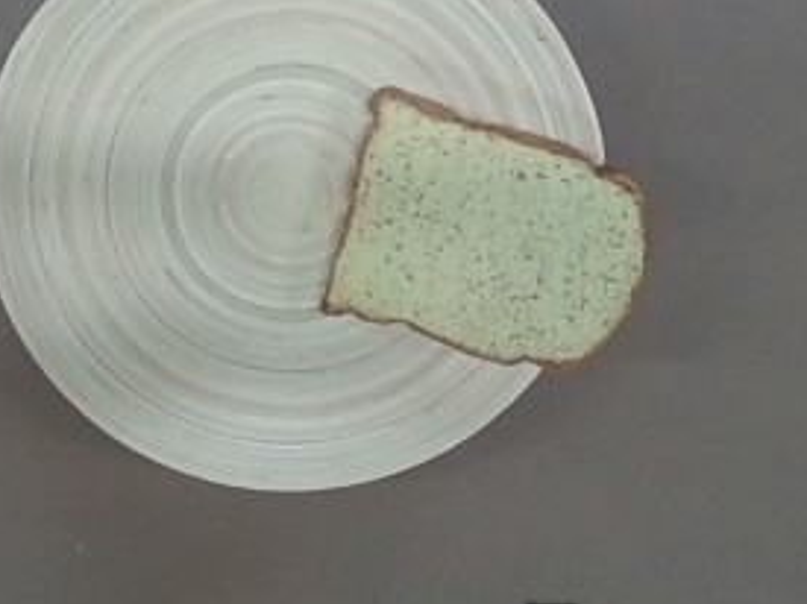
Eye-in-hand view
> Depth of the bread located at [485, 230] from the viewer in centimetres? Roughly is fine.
Relative to the camera, the bread located at [485, 230] sits at a depth of 54 centimeters.
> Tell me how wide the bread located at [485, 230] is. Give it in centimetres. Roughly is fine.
From the image, the width of the bread located at [485, 230] is estimated at 14 centimeters.
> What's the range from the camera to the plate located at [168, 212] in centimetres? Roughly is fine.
From where the picture was taken, the plate located at [168, 212] is about 58 centimeters away.
